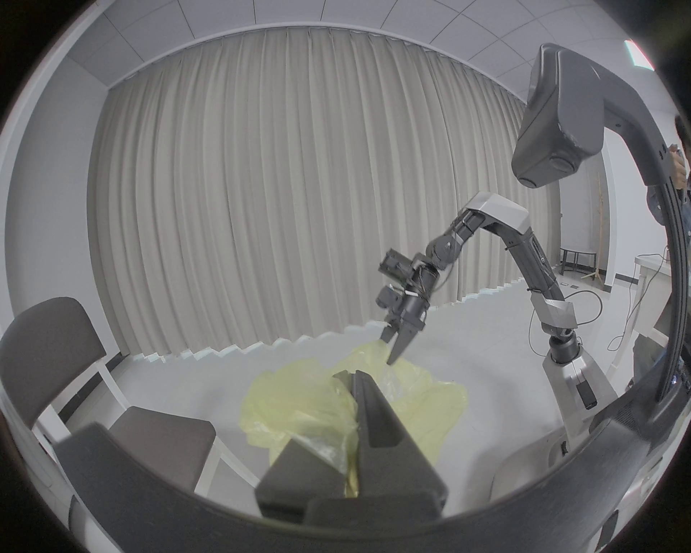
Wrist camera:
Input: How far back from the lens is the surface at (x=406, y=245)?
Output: 1.46m
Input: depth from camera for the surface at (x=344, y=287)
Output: 1.47m
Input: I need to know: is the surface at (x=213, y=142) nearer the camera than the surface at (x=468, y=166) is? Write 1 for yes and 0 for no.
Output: 1
